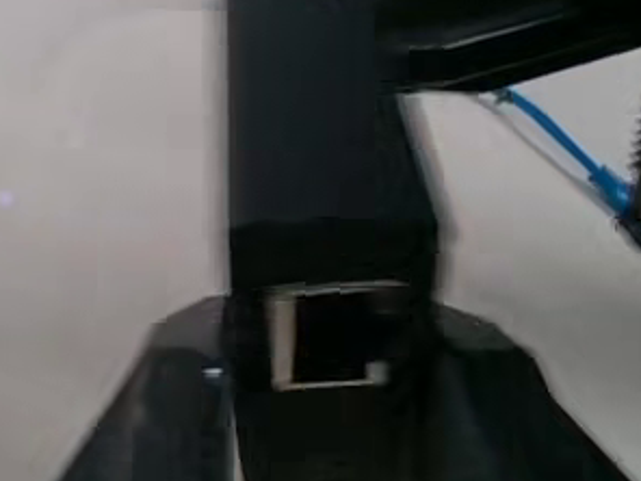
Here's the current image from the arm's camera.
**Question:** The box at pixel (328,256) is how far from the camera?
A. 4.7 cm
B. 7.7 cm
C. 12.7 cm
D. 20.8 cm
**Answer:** B

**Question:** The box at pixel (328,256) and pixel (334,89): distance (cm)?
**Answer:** 2.1 cm

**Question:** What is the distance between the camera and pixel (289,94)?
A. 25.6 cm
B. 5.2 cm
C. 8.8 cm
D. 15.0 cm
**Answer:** C

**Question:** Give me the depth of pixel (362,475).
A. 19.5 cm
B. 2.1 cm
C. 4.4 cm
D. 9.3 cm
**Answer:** D

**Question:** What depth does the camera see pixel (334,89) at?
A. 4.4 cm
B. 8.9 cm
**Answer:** B

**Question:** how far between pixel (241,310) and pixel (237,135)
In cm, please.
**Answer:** 1.7 cm

